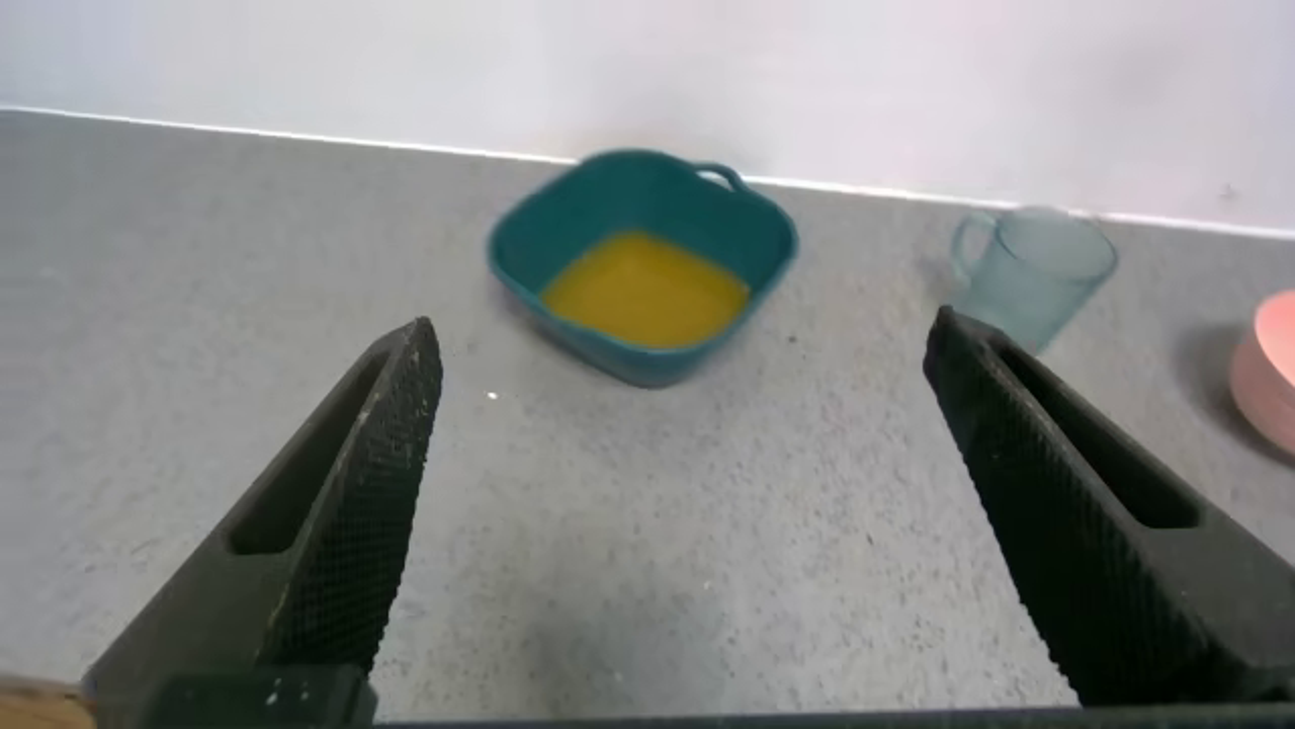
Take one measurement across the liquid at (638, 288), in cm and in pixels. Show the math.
True span ≈ 15.4 cm
Endpoints: (573, 263), (730, 323)
Span in the image = √((730 - 573)² + (323 - 263)²) = 168 px
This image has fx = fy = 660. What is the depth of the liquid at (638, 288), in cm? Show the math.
Distance = focal length · true span / span in the image = 660 · 15.4 / 168 = 60.5 cm
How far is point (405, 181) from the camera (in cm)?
69.2
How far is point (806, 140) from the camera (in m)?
0.66
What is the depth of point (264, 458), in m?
0.47
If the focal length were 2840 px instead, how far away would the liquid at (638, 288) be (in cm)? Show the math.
Distance = focal length · true span / span in the image = 2840 · 15.4 / 168 = 260.3 cm
